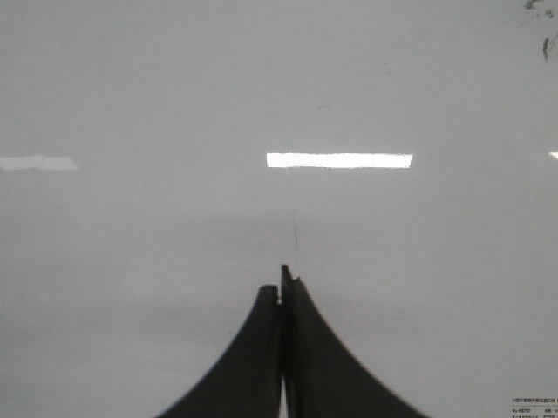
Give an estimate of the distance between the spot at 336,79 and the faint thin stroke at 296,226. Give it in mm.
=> around 111 mm
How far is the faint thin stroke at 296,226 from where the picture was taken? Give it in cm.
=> around 31.6 cm
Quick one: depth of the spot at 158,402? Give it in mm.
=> around 330 mm
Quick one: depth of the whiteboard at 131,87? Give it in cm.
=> around 32.2 cm
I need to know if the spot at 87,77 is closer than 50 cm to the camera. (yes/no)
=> yes
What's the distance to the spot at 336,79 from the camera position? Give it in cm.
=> around 31.1 cm
